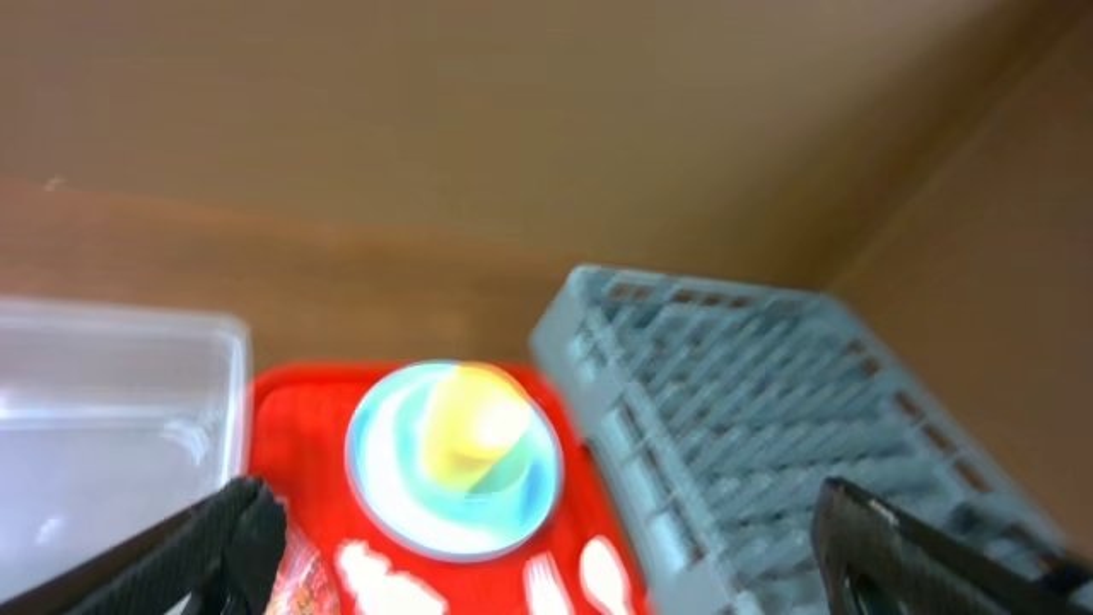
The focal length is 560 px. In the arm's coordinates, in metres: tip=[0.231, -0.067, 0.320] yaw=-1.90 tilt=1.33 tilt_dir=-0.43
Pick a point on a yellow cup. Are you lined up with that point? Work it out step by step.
Yellow cup: at (480, 410)
Going straight down, the gripper lands: below the picture
Offset right in the picture ≈ 0.050 m
Offset up in the picture ≈ 0.218 m
Picture right, in the arm's axes = (cos(yaw), sin(yaw)) = (cos(-1.90), sin(-1.90)) = (-0.323, -0.946)
Picture up, in the arm's axes = (-sin(yaw), cos(yaw)) = (0.946, -0.323)
Move = offset right * picture right + offset up * picture up = 0.050 * (-0.323, -0.946) + 0.218 * (0.946, -0.323) = (0.190, -0.118) m
Goal = tip + move = (0.231, -0.067) + (0.190, -0.118) = (0.421, -0.185) m
Distance to move = sqrt(0.190^2 + (-0.118)^2) = 0.224 m
Lined up (within 0.02 m)? 0.224 >= 0.02, so no
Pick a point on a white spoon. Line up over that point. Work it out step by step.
White spoon: at (605, 583)
Going straight down, the gripper lands: below the picture
Offset right in the picture ≈ 0.191 m
Offset up in the picture ≈ 0.144 m
Picture right, in the arm's axes = (cos(yaw), sin(yaw)) = (cos(-1.90), sin(-1.90)) = (-0.323, -0.946)
Picture up, in the arm's axes = (-sin(yaw), cos(yaw)) = (0.946, -0.323)
Move = offset right * picture right + offset up * picture up = 0.191 * (-0.323, -0.946) + 0.144 * (0.946, -0.323) = (0.075, -0.227) m
Goal = tip + move = (0.231, -0.067) + (0.075, -0.227) = (0.306, -0.294) m
Distance to move = sqrt(0.075^2 + (-0.227)^2) = 0.239 m
Already lined up (within 0.02 m)? 0.239 >= 0.02, so no
